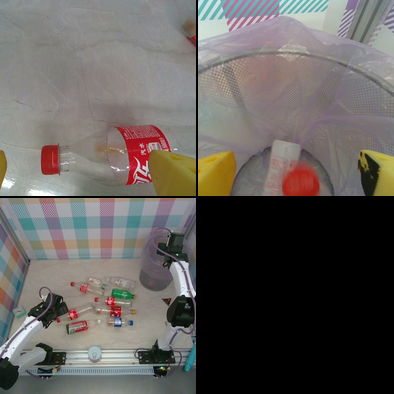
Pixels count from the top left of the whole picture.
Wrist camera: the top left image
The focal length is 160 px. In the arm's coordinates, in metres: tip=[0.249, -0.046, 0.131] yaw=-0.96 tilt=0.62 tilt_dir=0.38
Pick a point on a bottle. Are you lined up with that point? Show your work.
Bottle: at (111, 157)
Going straight down, the gripper lands at: (62, 139)
Gap right in the image ≈ 0.042 m
Gap up in the image ≈ -0.013 m
Image right, in the arm's axes = (cos(yaw), sin(yaw)) = (cos(-0.96), sin(-0.96)) = (0.574, -0.819)
Image up, in the arm's axes = (-sin(yaw), cos(yaw)) = (0.819, 0.574)
Move = gap right × image right + gap up × image up = 0.042 × (0.574, -0.819) + (-0.013) × (0.819, 0.574) = (0.013, -0.042) m
New position = tip + move = (0.249, -0.046) + (0.013, -0.042) = (0.262, -0.088) m
Length of the move = √(0.013² + (-0.042)²) = 0.044 m
Lined up (within 0.02 m)? 0.044 ≥ 0.02, so no
